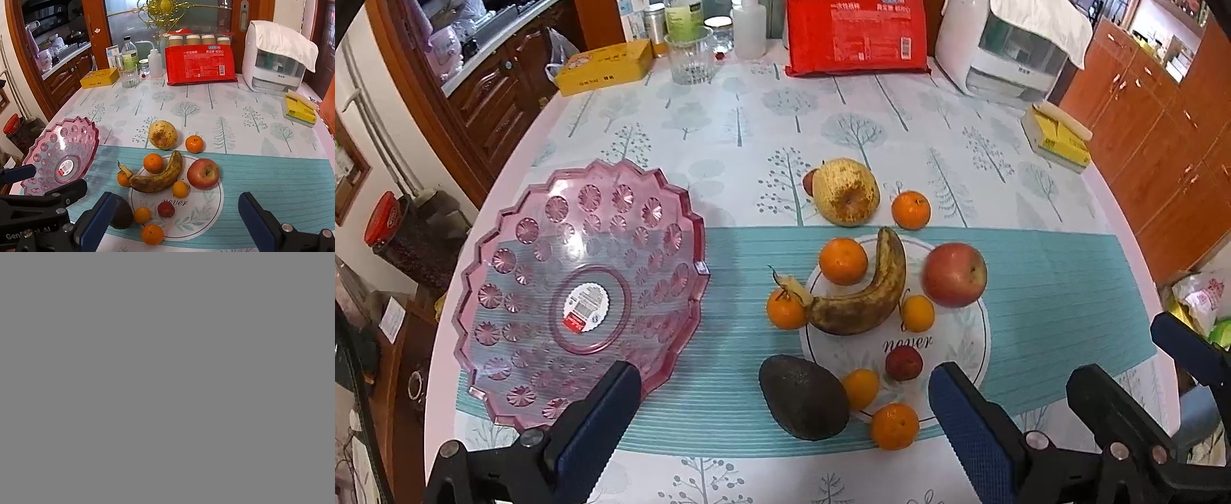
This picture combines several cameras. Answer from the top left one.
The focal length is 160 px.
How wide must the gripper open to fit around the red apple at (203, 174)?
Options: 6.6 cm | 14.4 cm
6.6 cm
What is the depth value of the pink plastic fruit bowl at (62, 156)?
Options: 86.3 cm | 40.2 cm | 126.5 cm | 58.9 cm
40.2 cm
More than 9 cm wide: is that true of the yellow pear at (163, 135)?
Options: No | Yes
No
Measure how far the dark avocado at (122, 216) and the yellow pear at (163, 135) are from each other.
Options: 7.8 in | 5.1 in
7.8 in
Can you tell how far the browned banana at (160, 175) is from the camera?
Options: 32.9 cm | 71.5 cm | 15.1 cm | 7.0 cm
32.9 cm
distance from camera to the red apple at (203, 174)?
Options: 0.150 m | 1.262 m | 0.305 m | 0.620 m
0.305 m
